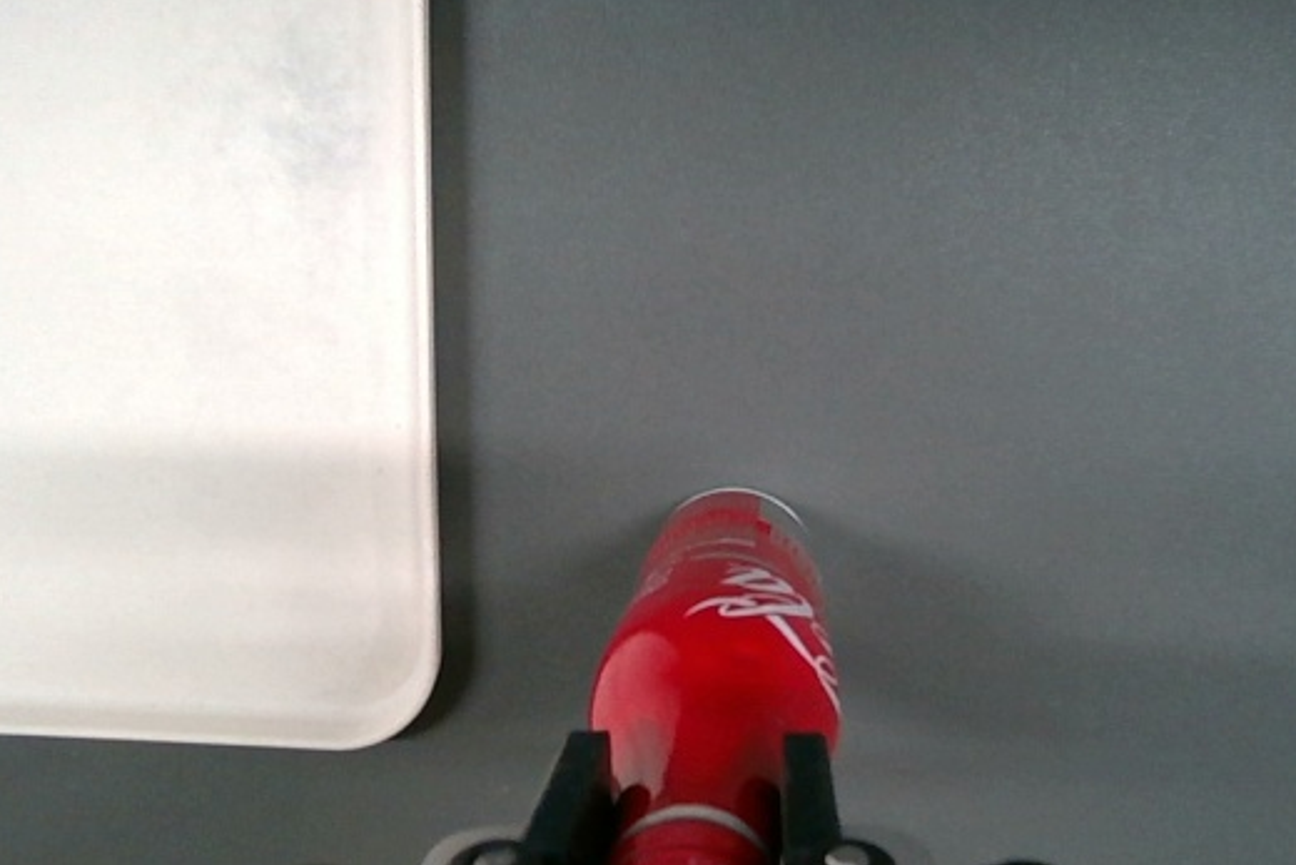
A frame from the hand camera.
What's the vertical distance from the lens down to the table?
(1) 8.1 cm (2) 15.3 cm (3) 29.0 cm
3
